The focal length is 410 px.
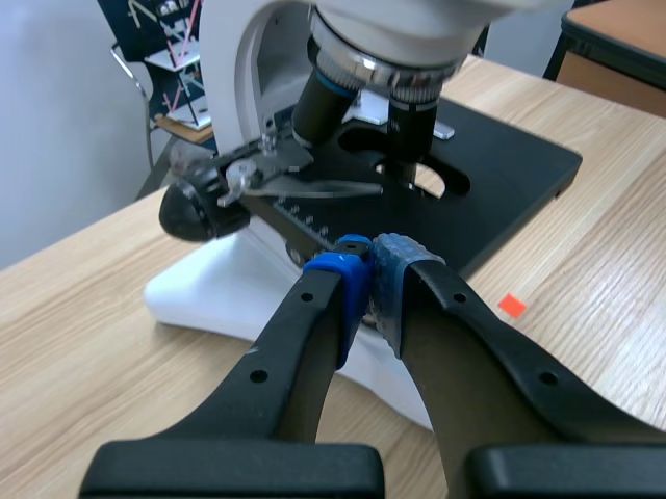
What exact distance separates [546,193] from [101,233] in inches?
17.95

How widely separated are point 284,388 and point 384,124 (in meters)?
0.196

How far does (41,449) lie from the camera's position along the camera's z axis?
30.6cm

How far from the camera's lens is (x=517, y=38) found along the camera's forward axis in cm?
158.4

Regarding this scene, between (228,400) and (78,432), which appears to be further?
(78,432)

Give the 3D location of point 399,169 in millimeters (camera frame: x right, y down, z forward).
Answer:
(33, -46, 217)

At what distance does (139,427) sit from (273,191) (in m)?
0.235

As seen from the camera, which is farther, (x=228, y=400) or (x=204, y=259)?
(x=204, y=259)

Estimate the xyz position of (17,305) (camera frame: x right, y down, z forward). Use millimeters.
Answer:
(-314, 48, 398)

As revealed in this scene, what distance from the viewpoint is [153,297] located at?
0.343 m

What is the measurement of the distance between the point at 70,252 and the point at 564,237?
52.9 centimetres

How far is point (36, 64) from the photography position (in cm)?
112.2

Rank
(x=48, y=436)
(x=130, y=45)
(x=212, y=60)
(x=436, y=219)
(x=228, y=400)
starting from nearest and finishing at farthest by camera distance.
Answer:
(x=228, y=400), (x=436, y=219), (x=212, y=60), (x=48, y=436), (x=130, y=45)

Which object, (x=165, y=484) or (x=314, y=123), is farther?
(x=314, y=123)

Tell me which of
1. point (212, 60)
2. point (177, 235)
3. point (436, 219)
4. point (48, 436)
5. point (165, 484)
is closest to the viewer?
point (165, 484)

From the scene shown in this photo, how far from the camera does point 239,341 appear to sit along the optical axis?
14.13 inches

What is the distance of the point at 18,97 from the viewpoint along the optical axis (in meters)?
1.114

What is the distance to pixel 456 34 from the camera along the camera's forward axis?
13.5 centimetres

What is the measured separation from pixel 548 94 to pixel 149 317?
0.626 metres

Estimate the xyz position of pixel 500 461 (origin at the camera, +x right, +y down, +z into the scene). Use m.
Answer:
(0.018, 0.022, 0.044)

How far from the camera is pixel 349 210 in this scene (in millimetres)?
187

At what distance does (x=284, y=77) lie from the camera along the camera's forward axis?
25.2 cm

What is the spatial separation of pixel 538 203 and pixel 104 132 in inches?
58.98
